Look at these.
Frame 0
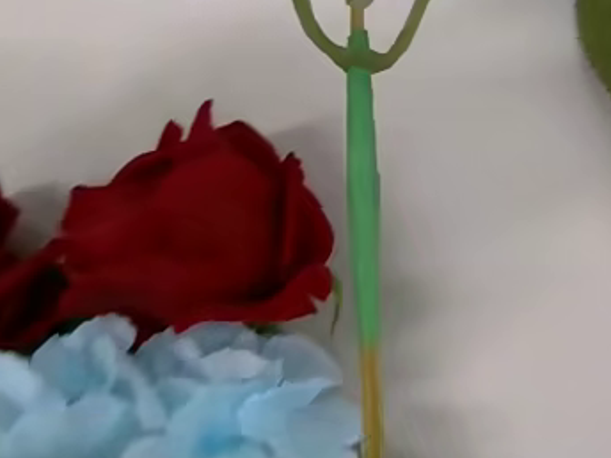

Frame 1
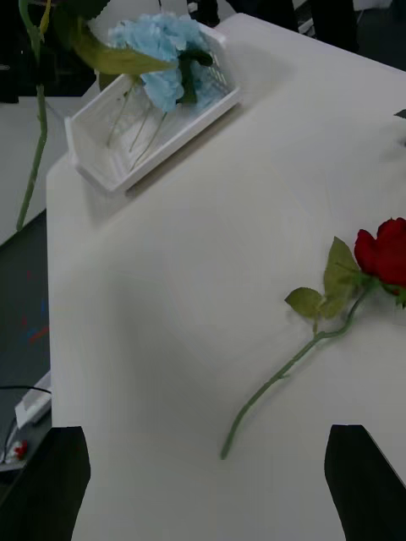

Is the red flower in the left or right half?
right
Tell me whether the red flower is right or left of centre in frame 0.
left
